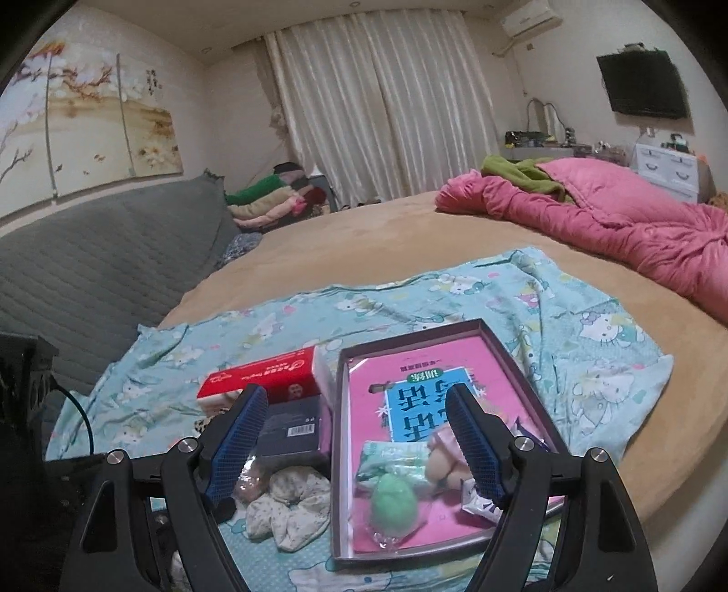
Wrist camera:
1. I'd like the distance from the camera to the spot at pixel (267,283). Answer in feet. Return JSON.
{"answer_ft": 2.9}
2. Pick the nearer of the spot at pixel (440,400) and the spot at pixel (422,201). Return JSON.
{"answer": "spot at pixel (440,400)"}
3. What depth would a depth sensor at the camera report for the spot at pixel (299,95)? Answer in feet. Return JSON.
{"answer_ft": 7.1}
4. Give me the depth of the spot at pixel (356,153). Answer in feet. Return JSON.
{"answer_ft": 8.3}
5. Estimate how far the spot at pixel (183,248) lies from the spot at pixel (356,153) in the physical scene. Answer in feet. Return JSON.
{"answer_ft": 6.7}
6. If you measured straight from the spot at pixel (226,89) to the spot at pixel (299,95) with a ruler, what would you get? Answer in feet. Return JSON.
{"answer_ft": 2.8}
